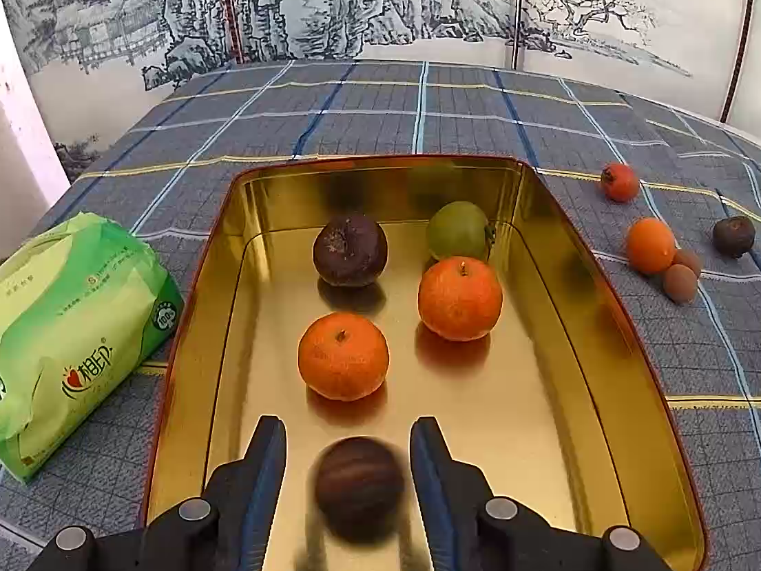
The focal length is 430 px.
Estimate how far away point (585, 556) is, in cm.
6.4
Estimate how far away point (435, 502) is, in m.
0.09
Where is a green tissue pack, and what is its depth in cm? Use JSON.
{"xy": [82, 301], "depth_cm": 17.1}
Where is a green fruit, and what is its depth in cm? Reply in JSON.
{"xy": [461, 229], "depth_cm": 21.5}
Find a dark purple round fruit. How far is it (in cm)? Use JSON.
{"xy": [353, 463], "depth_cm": 15.4}
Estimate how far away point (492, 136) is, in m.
0.36
